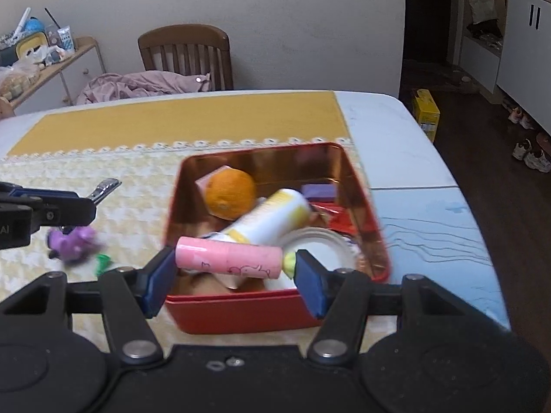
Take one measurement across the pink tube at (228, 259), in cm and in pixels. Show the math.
Actual size ≈ 1.5 cm
Edges: (227, 275), (230, 242)
Apparent size = sqrt((230 - 227)^2 + (275 - 242)^2) = 33 px
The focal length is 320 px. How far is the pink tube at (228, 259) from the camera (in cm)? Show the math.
Depth = focal length * actual size / apparent size = 320 * 1.5 / 33 = 14.5 cm
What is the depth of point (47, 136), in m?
0.609
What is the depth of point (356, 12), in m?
1.068
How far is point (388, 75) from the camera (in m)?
1.213
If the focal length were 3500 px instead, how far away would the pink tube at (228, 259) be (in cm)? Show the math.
Depth = focal length * actual size / apparent size = 3500 * 1.5 / 33 = 159.1 cm
